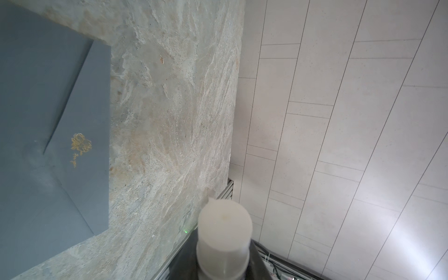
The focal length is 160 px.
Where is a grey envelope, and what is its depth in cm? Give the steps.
Position in the image: (55, 65)
Endpoints: (55, 23), (55, 254)
Apparent size = 254 - 23 = 231 px
Physical size ~ 21.8 cm
Distance = focal length * physical size / apparent size = 160 * 21.8 / 231 = 15.1 cm
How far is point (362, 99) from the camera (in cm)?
45.3
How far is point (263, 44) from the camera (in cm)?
52.9
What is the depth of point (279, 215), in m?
0.671
